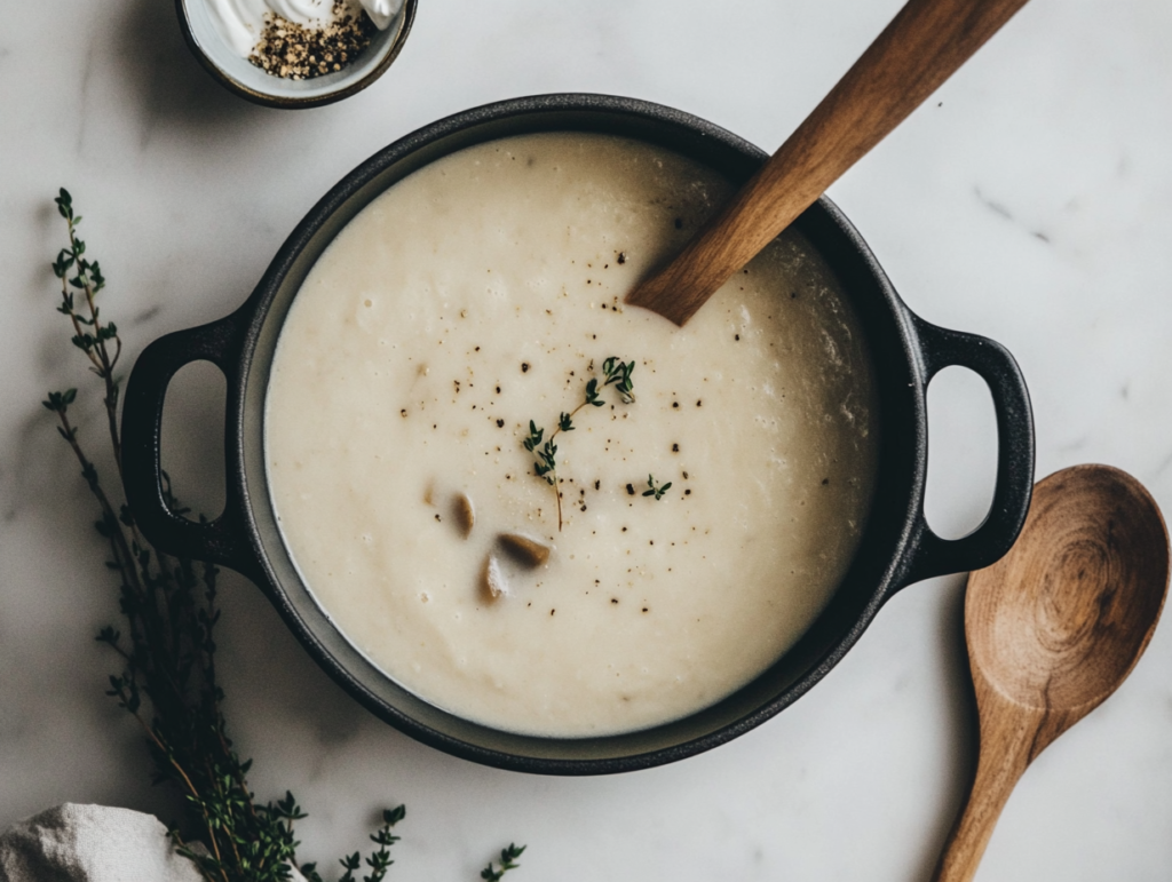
Tell me how wide the creamy white soup at (631, 471) is.
Options: 4.4 inches | 7.7 inches | 13.5 inches

7.7 inches

20 inches of clearance, enough for the black cast iron pot at (705, 728)?
Options: Yes | No

Yes

I need the width of the second wooden spoon at (1054, 630).
Options: 2.5 inches | 11.4 inches | 5.3 inches | 24.3 inches

2.5 inches

Where along the depth axis is the fresh thyme sprig at (567, 421), counting from the camera?
Options: 17.8 inches | 11.3 inches

17.8 inches

The pot's right handle at (1008, 454): how long?
Options: 2.9 inches | 1.5 inches

2.9 inches

